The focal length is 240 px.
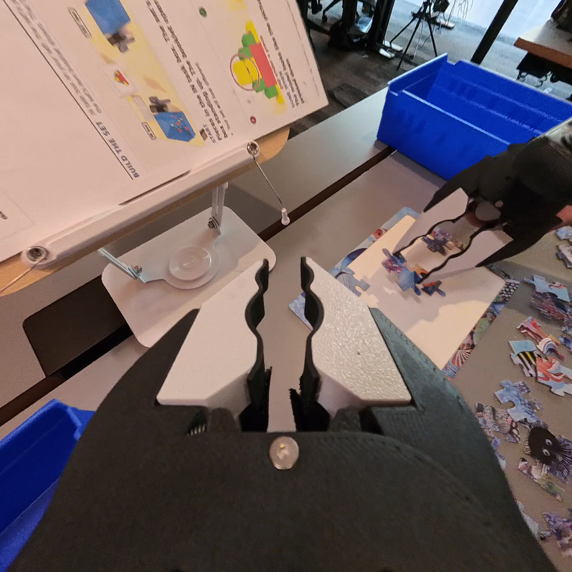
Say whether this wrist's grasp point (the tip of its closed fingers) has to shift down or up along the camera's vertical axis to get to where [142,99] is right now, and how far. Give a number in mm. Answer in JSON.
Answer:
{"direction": "up", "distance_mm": 136}

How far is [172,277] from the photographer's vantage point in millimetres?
354

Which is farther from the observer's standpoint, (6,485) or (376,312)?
(6,485)

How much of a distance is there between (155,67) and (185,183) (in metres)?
0.093

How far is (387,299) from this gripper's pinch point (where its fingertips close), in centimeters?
25.8

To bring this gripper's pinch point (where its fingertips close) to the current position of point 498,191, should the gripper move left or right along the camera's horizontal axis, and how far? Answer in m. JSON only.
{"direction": "right", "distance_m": 0.204}

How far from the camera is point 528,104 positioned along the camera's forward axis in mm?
472

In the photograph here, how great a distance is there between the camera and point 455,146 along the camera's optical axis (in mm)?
431

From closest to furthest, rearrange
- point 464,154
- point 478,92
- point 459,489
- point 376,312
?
point 459,489
point 376,312
point 464,154
point 478,92

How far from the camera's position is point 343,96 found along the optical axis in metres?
2.082

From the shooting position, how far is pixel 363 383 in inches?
2.63

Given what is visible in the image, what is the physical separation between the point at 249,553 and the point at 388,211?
1.581 ft

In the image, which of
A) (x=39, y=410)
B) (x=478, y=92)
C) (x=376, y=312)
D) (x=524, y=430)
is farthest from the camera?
(x=478, y=92)

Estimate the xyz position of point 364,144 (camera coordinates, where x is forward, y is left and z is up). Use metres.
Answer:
(0.530, -0.173, 0.312)

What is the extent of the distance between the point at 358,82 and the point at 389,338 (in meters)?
2.917

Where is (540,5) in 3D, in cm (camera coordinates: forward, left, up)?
(321.3, -340.9, 375.6)

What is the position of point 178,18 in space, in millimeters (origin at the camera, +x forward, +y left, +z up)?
(199, 89, 221)

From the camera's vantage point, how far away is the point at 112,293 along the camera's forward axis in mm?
344

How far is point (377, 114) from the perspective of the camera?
586mm

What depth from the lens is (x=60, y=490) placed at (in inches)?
1.86

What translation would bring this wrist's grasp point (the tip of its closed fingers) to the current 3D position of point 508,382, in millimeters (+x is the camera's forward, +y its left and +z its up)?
(157, -286, -139)

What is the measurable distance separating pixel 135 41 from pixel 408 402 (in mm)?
294

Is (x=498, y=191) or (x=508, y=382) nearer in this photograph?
(x=498, y=191)

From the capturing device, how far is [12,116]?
0.162 metres

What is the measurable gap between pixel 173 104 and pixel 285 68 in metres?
0.127

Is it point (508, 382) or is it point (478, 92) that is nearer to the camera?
point (508, 382)

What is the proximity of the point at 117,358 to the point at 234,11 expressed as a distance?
39.2 cm
